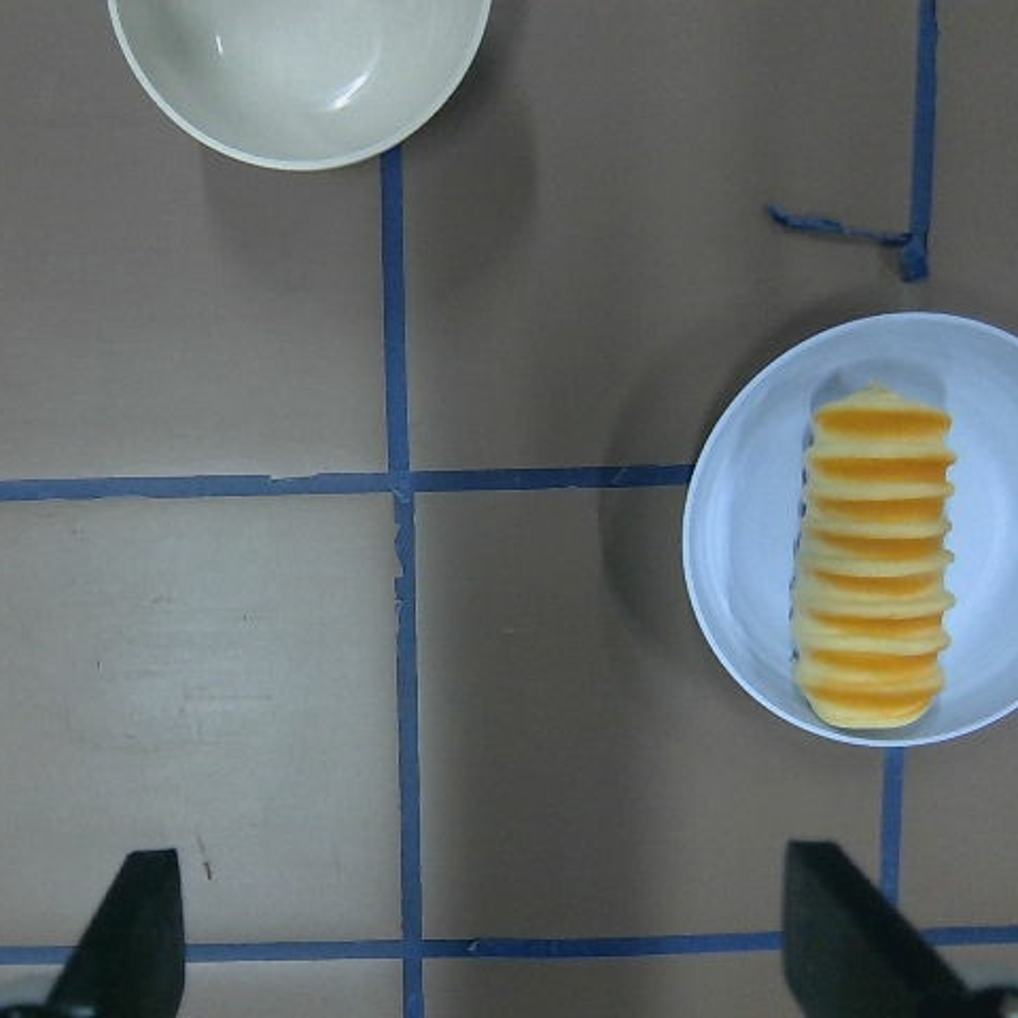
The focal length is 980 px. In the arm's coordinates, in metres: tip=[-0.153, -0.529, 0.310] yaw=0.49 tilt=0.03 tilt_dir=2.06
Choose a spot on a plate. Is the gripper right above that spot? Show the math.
Plate: pixel (1004, 393)
Going straight down, the gripper lands at: (431, 578)
Gap right in the image ~ 0.267 m
Gap up in the image ~ 0.083 m
Image right, in the arm's axes = (cos(yaw), sin(yaw)) = (cos(0.49), sin(0.49)) = (0.882, 0.471)
Image up, in the arm's axes = (-sin(yaw), cos(yaw)) = (-0.471, 0.882)
Move = gap right * image right + gap up * image up = 0.267 * (0.882, 0.471) + 0.083 * (-0.471, 0.882) = (0.196, 0.199) m
Target = tip + move = (-0.153, -0.529) + (0.196, 0.199) = (0.043, -0.330) m
Length of the move = sqrt(0.196**2 + 0.199**2) = 0.279 m
Lined up (within 0.02 m)? 0.279 >= 0.02, so no
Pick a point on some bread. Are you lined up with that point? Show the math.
Bread: pixel (872, 599)
Going straight down, the gripper lands at: (431, 578)
Gap right in the image ~ 0.192 m
Gap up in the image ~ -0.006 m
Image right, in the arm's axes = (cos(yaw), sin(yaw)) = (cos(0.49), sin(0.49)) = (0.882, 0.471)
Image up, in the arm's axes = (-sin(yaw), cos(yaw)) = (-0.471, 0.882)
Move = gap right * image right + gap up * image up = 0.192 * (0.882, 0.471) + (-0.006) * (-0.471, 0.882) = (0.172, 0.085) m
Target = tip + move = (-0.153, -0.529) + (0.172, 0.085) = (0.019, -0.444) m
Length of the move = sqrt(0.172**2 + 0.085**2) = 0.192 m
Lined up (within 0.02 m)? 0.192 >= 0.02, so no
